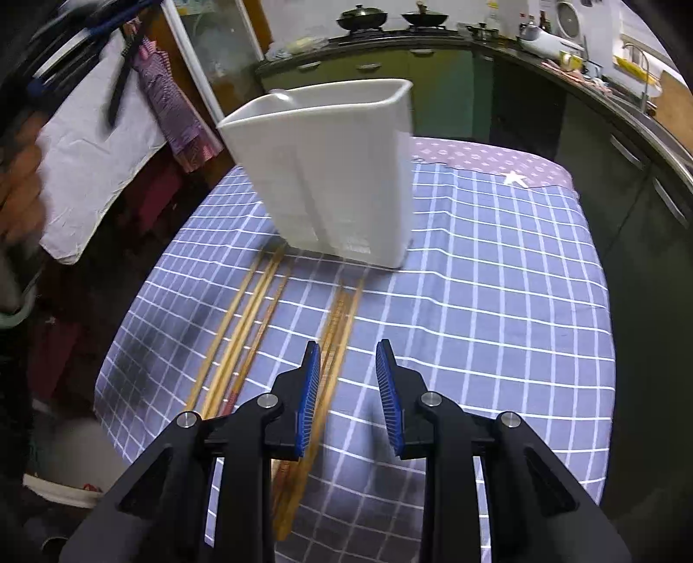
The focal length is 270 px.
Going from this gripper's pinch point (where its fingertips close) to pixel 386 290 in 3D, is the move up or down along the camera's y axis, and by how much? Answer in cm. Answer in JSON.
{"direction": "up", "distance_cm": 3.3}

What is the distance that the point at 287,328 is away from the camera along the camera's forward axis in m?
0.240

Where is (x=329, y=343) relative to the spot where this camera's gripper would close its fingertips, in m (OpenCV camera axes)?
(-0.013, 0.012, 0.094)

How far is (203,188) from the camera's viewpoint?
1.334m

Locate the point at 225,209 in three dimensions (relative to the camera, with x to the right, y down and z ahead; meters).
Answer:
(-0.189, -0.122, 0.382)

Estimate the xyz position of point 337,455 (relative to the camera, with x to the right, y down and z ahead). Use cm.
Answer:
(-0.5, 12.6, 17.0)

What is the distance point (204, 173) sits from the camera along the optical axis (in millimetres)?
1240

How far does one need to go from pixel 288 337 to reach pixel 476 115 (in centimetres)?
177.0

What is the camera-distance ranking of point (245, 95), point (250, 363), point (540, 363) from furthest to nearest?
point (245, 95), point (250, 363), point (540, 363)

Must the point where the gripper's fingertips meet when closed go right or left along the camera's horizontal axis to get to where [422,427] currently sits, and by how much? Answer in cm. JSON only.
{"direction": "right", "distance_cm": 2.3}

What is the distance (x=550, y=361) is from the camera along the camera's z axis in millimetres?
167

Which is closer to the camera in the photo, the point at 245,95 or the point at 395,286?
the point at 395,286

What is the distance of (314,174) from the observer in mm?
182

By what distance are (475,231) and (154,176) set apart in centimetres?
144.1

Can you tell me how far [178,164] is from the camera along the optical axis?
117.2 cm

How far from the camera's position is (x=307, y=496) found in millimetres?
154

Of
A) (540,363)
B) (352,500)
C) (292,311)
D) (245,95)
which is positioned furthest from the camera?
(245,95)

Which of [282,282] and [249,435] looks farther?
[282,282]

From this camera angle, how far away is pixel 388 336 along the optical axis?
215 mm

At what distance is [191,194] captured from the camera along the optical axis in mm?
1361

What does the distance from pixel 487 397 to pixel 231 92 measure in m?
1.513

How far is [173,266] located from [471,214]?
1.326 ft

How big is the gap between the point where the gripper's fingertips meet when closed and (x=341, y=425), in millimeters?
88

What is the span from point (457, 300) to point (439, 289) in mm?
20

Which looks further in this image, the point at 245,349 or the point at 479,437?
the point at 245,349

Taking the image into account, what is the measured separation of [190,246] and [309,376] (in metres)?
0.350

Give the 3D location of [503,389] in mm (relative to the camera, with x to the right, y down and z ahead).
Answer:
(123, 80, 168)
